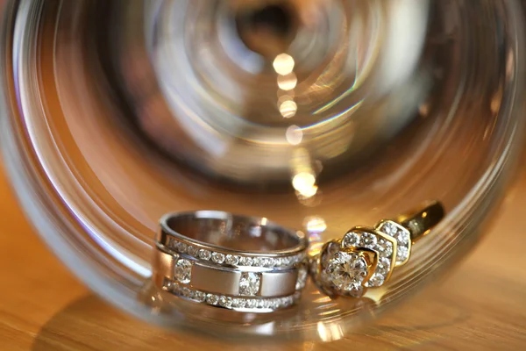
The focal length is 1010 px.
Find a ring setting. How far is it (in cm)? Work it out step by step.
Location: (230, 261)
Edge pixels: (156, 249), (307, 274)
Size in pixels = √((307 − 156)² + (274 − 249)²) = 153 px
Actual size ≈ 2.2 cm
Distance from the camera = focal length × actual size ÷ size in pixels = 1010 × 2.2 ÷ 153 = 14.5 cm
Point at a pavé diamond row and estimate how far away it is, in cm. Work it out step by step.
Location: (234, 257)
Edge pixels: (167, 247), (302, 261)
Size in pixels = √((302 − 167)² + (261 − 247)²) = 136 px
Actual size ≈ 1.9 cm
Distance from the camera = focal length × actual size ÷ size in pixels = 1010 × 1.9 ÷ 136 = 14.1 cm
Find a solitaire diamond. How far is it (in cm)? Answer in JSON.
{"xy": [346, 271], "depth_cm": 14.7}
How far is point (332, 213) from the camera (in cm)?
17.7
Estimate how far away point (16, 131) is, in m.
0.140
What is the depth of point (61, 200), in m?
0.145
